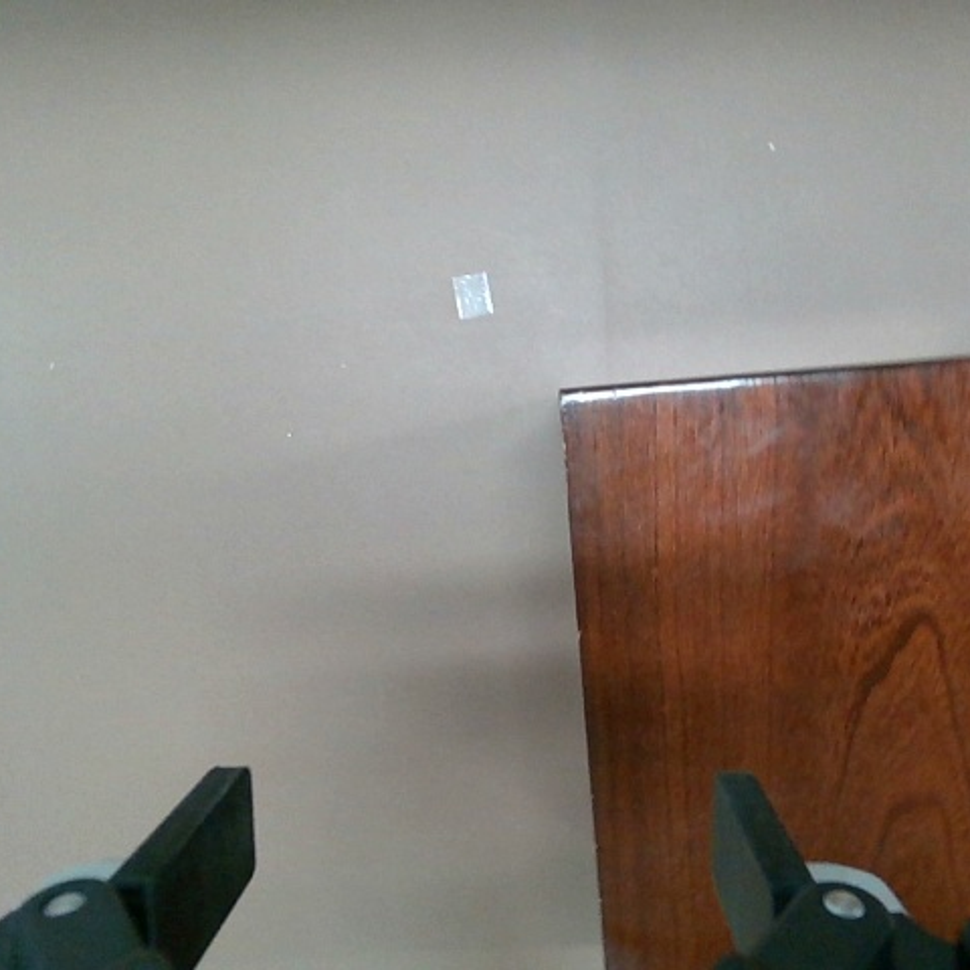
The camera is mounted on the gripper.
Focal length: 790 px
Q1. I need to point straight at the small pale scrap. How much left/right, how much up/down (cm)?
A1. left 3.4 cm and up 17.3 cm

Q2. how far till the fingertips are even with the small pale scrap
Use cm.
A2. 40.4 cm

